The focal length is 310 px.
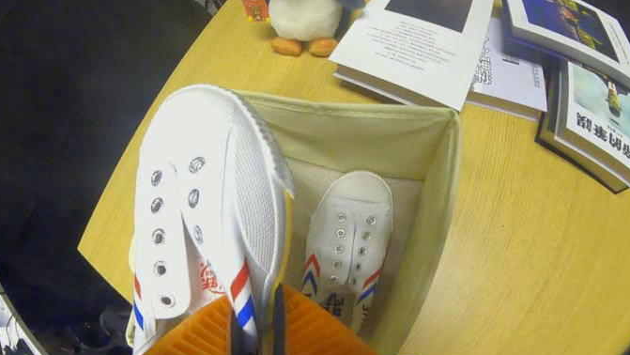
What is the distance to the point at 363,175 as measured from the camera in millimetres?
337

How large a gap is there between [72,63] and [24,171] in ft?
1.25

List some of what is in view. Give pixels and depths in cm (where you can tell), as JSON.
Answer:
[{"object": "box", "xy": [442, 193], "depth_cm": 19.7}, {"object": "table", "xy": [541, 289]}]

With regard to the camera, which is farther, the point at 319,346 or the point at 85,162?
the point at 85,162

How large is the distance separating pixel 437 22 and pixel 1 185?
3.501 ft

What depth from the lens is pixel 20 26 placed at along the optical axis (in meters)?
0.39

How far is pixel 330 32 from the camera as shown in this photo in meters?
0.41

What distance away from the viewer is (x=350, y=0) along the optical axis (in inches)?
13.91

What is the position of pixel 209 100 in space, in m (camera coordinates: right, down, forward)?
(-0.053, -0.045, 0.147)

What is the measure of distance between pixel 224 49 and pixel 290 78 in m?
0.18

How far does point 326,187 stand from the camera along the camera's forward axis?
346mm

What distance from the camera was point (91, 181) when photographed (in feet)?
2.62

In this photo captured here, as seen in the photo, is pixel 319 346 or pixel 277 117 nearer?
pixel 319 346

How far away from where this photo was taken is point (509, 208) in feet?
1.07

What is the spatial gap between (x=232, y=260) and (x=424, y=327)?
302mm

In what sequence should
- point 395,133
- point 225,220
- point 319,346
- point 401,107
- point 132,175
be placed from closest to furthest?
1. point 319,346
2. point 225,220
3. point 401,107
4. point 395,133
5. point 132,175

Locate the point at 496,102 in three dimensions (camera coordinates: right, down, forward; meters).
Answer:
(0.246, -0.108, 0.349)

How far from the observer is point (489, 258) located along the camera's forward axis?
31.4 cm
